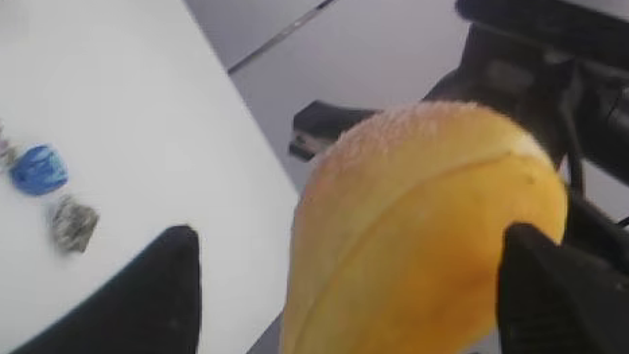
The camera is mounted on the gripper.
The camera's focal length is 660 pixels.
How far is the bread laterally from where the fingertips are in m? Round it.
0.01 m right
